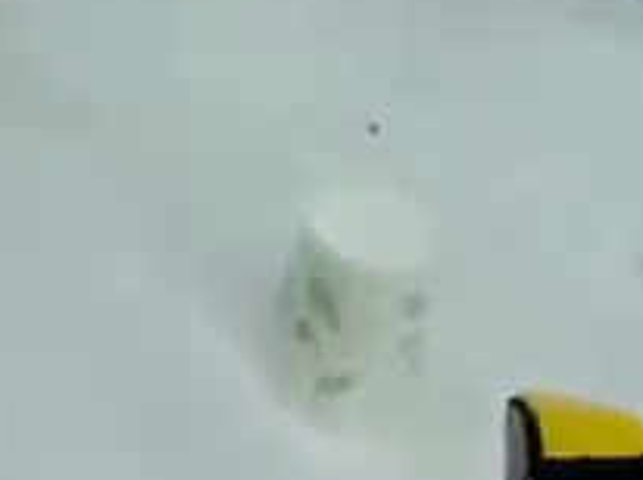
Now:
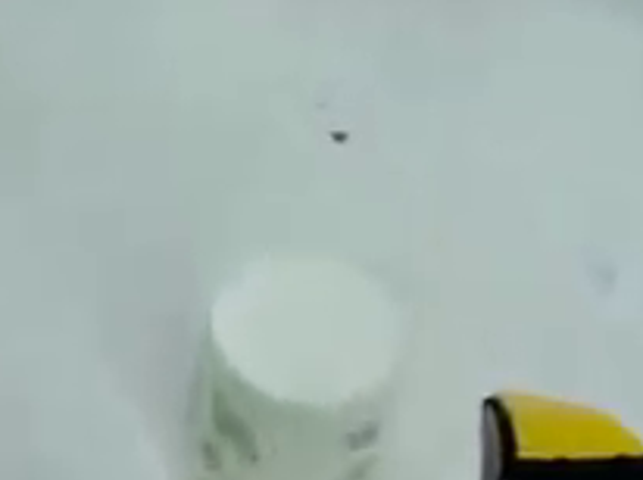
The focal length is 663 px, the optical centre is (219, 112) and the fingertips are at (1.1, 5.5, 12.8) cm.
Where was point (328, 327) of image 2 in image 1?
[386, 228]
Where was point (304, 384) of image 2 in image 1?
[373, 256]
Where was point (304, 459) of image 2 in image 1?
[372, 324]
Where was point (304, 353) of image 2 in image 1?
[370, 239]
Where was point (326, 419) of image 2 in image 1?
[388, 283]
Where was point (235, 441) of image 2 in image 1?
[323, 311]
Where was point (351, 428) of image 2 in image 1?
[405, 294]
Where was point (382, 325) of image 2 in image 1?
[423, 238]
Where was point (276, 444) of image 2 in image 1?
[353, 310]
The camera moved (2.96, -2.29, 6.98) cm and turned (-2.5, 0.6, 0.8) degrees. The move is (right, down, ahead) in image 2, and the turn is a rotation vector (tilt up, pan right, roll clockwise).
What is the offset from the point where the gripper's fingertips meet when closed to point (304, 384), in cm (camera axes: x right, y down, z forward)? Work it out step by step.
Match in image 1: (373, 256)
Lens distortion: noticeable, but triangulation still works here
Without the rotation = (373, 256) rotated by (2.5, -0.6, -0.8) degrees = (366, 224)
Shift in y = 224 − 384 = -160 px
Pixels from centre = 224 − 112 = 112 px
Depth = (focal length × move down − pixels from centre × move ahead) ÷ shift = (663 × (-2.29) − 112 × 6.98) ÷ (-160) = (-1518.27 − 781.76) ÷ (-160) = -2300.03 ÷ (-160) = 14.4 cm
Right of the camera ≈ 2.0 cm
Down from the camera ≈ 6.3 cm
Offset = (right, down, depth) − fingertips = (2.0, 6.3, 14.4) − (1.1, 5.5, 12.8) = (0.9, 0.8, 1.6) cm
Would closing now pinch that exact spot? no
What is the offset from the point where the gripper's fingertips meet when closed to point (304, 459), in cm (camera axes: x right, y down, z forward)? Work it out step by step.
Match in image 1: (372, 324)
Lens distortion: too large to triangulate
Estimated depth ≈ 14.2 cm
Right of the camera ≈ 2.0 cm
Down from the camera ≈ 8.3 cm
Offset = (right, down, depth) − fingertips = (2.0, 8.3, 14.2) − (1.1, 5.5, 12.8) = (0.9, 2.8, 1.4) cm
Would closing now pinch that exact spot? no
